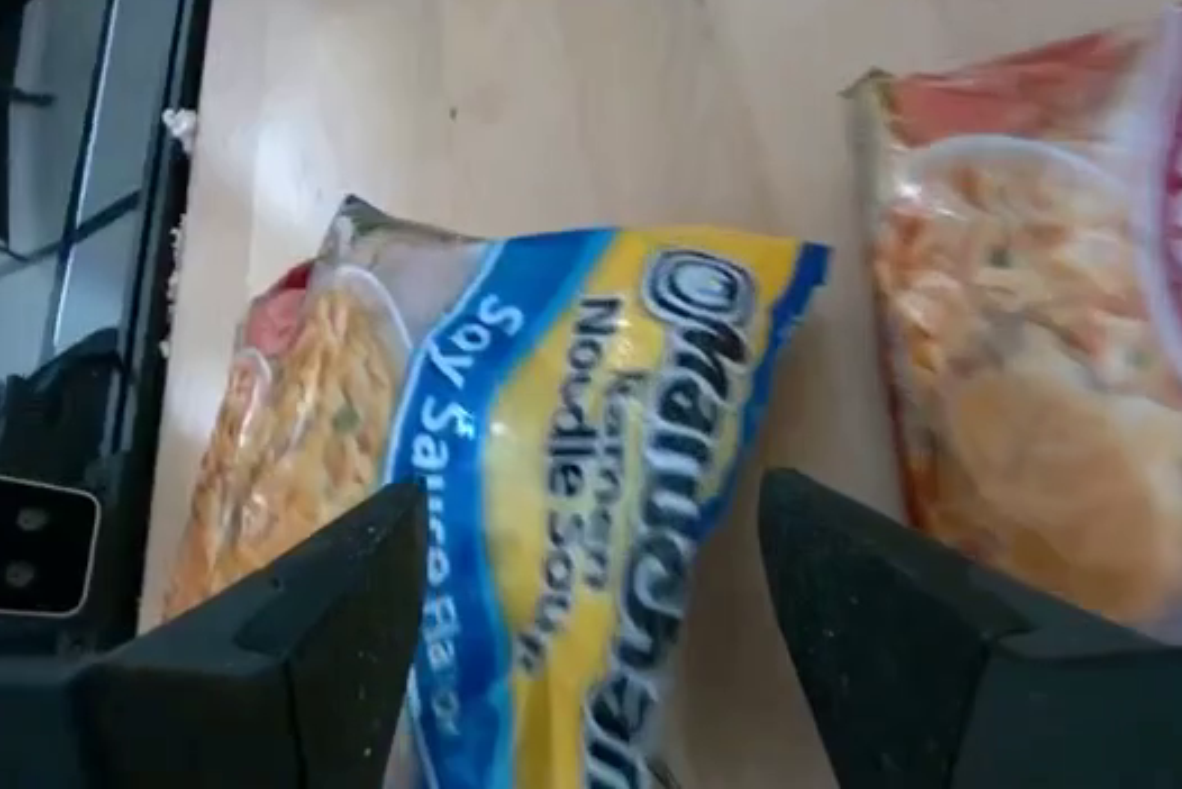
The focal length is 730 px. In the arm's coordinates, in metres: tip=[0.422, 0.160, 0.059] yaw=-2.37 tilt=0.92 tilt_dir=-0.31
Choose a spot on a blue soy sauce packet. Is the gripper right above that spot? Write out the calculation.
Blue soy sauce packet: pixel (549, 466)
Spot straight below the gripper: (605, 513)
Offset right in the image ≈ -0.009 m
Offset up in the image ≈ 0.008 m
Image right, in the arm's axes = (cos(yaw), sin(yaw)) = (cos(-2.37), sin(-2.37)) = (-0.717, -0.697)
Image up, in the arm's axes = (-sin(yaw), cos(yaw)) = (0.697, -0.717)
Move = offset right × image right + offset up × image up = -0.009 × (-0.717, -0.697) + 0.008 × (0.697, -0.717) = (0.012, 0.001) m
Goal = tip + move = (0.422, 0.160) + (0.012, 0.001) = (0.434, 0.161) m
Distance to move = √(0.012² + 0.001²) = 0.012 m
Lined up (within 0.02 m)? 0.012 < 0.02, so yes
